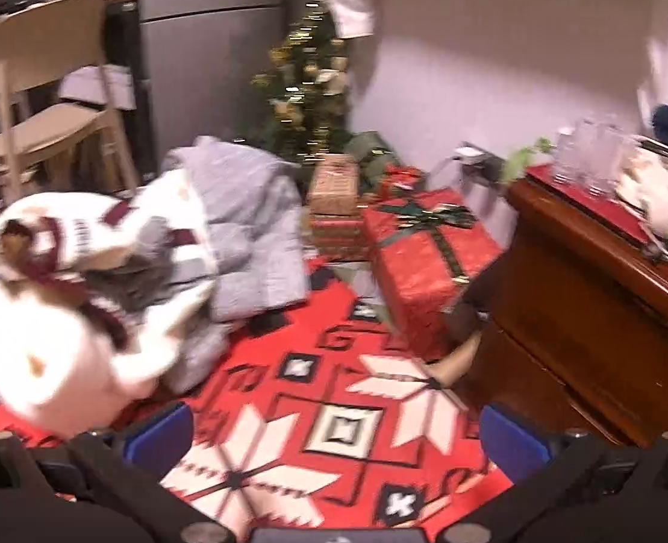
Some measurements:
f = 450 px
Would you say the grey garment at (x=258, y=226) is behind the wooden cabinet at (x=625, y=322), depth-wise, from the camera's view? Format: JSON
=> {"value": false}
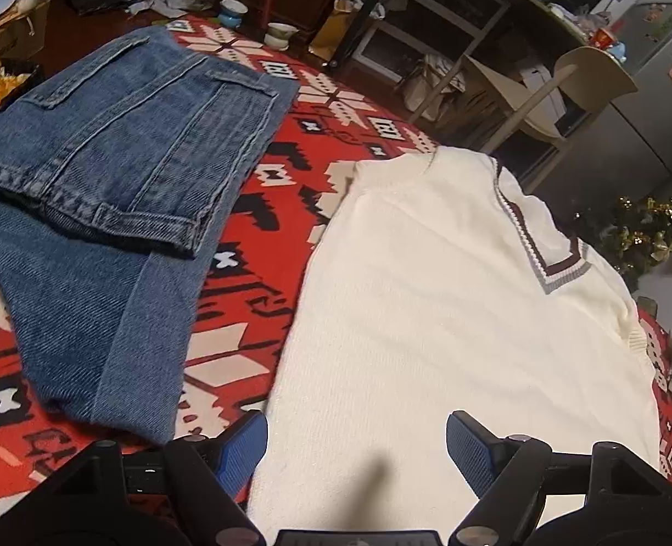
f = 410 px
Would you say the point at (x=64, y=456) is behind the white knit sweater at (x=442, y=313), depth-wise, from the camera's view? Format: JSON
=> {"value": false}
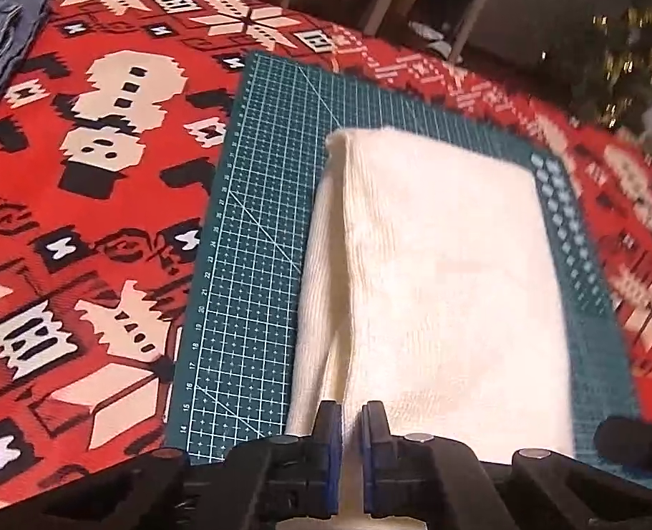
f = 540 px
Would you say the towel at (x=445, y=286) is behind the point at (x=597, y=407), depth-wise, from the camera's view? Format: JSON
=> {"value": false}
